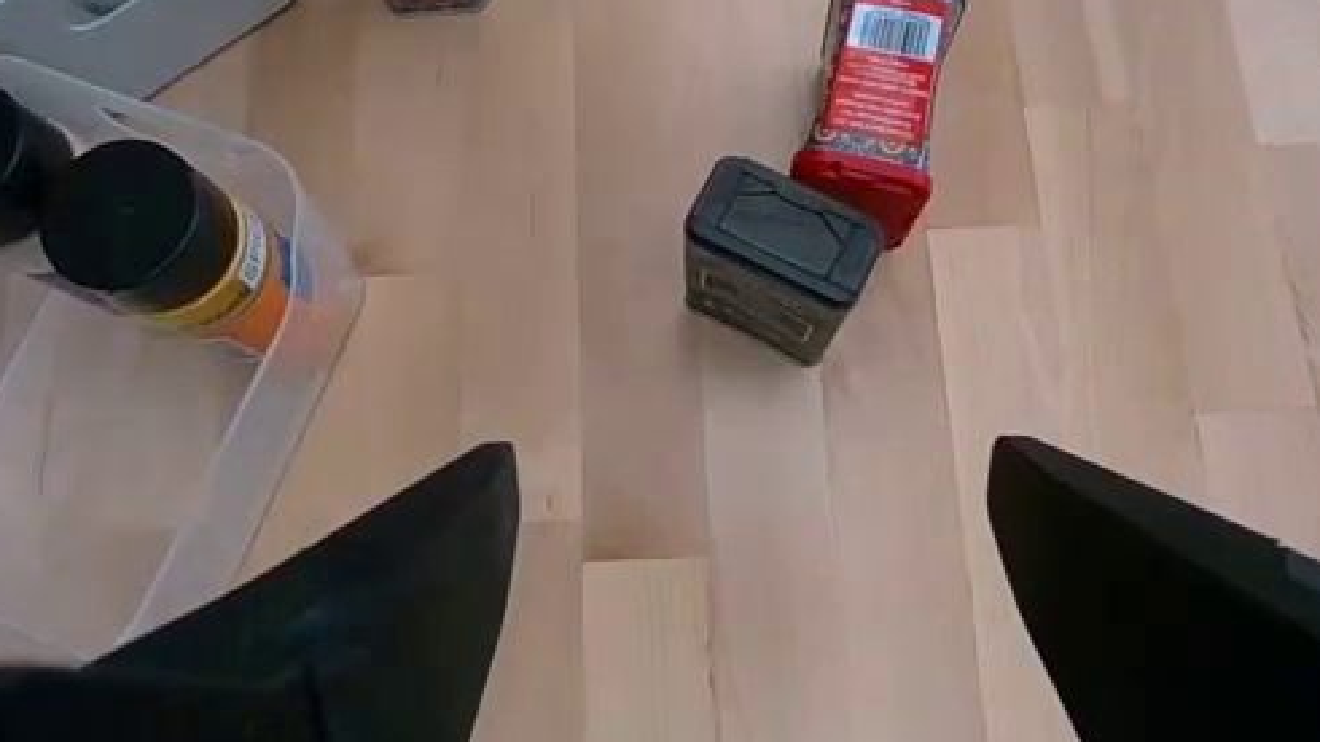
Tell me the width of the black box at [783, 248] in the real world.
2.3 in

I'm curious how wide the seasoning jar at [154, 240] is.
1.7 in

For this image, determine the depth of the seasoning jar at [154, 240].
9.3 in

